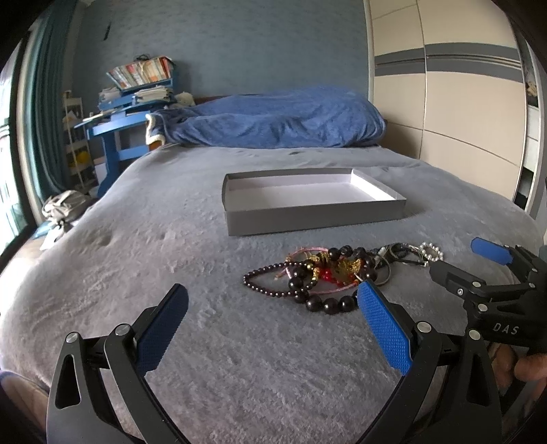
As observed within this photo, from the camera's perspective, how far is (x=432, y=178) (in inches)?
22.23

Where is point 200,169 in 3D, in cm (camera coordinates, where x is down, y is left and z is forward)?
(-17.4, 22.6, 60.9)

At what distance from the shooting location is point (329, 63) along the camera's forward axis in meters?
1.562

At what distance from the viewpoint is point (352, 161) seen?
72.6 centimetres

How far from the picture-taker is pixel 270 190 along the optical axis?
1.379 ft

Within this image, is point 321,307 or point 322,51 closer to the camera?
point 321,307

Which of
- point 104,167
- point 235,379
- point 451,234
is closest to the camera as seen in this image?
point 235,379

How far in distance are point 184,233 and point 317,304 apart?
0.683ft

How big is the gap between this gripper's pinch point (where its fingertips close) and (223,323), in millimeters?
64

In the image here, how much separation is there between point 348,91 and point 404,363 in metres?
1.541

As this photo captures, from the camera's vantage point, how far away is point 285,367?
0.391 ft

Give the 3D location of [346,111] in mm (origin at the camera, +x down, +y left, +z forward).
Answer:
(-659, -421, 1036)

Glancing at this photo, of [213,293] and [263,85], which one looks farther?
[263,85]

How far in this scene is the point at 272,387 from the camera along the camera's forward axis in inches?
4.19

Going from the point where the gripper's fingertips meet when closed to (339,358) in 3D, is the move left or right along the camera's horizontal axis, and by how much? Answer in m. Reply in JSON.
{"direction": "right", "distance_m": 0.046}

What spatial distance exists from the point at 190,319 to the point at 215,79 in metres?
1.974

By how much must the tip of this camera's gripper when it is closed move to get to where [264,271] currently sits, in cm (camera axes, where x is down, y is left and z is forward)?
(1.2, 1.0, 8.3)

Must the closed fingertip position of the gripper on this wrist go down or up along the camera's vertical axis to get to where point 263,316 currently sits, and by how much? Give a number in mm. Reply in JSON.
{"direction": "down", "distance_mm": 40}

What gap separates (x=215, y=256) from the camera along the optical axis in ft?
0.777

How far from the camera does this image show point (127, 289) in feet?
0.583

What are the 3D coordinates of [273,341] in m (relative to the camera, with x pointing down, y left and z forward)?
(0.085, 0.000, 0.140)

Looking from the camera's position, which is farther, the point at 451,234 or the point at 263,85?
the point at 263,85

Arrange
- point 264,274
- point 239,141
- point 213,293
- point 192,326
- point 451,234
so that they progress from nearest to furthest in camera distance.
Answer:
point 192,326 → point 213,293 → point 264,274 → point 451,234 → point 239,141

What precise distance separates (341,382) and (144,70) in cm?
206.5

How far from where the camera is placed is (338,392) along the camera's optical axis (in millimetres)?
98

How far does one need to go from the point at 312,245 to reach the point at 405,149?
1.787 m

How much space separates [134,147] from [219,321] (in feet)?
6.508
